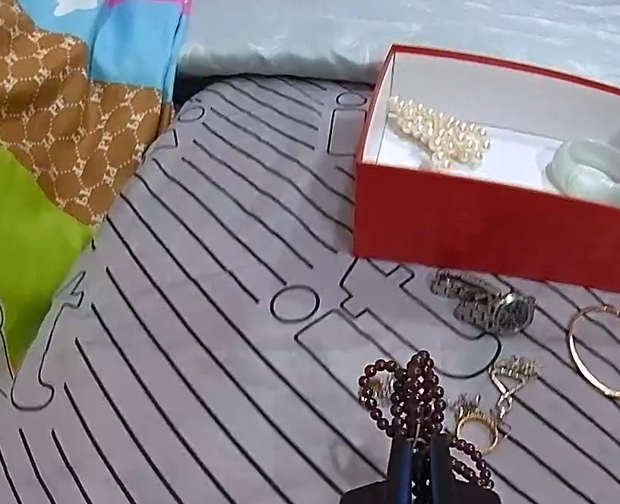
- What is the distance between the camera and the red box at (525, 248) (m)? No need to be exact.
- The depth is 0.24 m.
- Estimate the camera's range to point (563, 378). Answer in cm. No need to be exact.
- The camera is 21 cm from point (563, 378).
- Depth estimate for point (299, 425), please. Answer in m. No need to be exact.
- Point (299, 425) sits about 0.20 m away.
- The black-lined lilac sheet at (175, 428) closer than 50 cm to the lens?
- Yes.
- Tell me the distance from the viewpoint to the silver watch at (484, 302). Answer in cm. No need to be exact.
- Close to 23 cm.
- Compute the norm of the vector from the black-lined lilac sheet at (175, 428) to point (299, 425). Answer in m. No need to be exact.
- Around 0.06 m.
